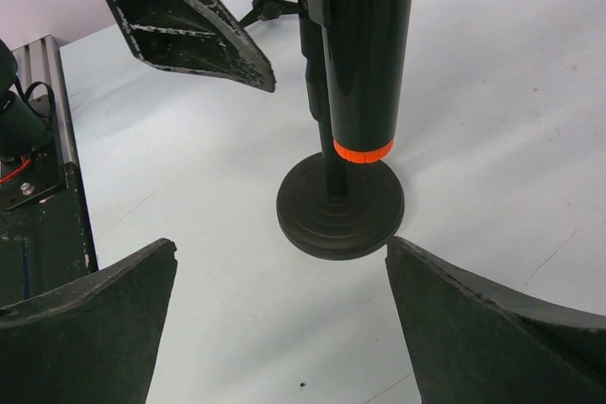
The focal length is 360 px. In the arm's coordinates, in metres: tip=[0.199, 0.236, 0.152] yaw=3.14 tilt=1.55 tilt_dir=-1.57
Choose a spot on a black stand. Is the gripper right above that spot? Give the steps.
Black stand: at (339, 199)
Where the gripper would land: (315, 346)
Error right in the image ≈ 0.029 m
Error up in the image ≈ 0.114 m
Image right, in the arm's axes = (cos(yaw), sin(yaw)) = (cos(3.14), sin(3.14)) = (-1.000, 0.002)
Image up, in the arm's axes = (-sin(yaw), cos(yaw)) = (-0.002, -1.000)
Move = error right × image right + error up × image up = 0.029 × (-1.000, 0.002) + 0.114 × (-0.002, -1.000) = (-0.029, -0.114) m
Goal = tip + move = (0.199, 0.236) + (-0.029, -0.114) = (0.170, 0.122) m
Distance to move = √((-0.029)² + (-0.114)²) = 0.118 m
Lined up (within 0.02 m)? 0.118 ≥ 0.02, so no
